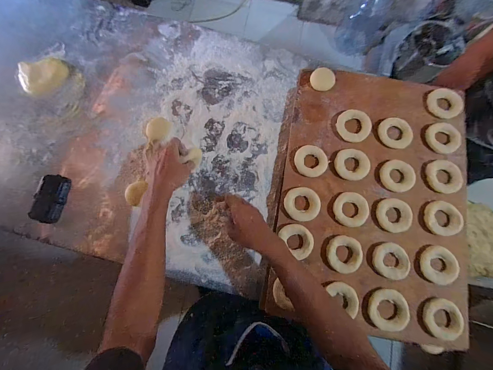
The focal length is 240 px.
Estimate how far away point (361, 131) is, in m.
0.560
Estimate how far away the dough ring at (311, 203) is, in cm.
53.2
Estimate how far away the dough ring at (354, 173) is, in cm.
54.3
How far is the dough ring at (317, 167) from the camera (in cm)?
54.9
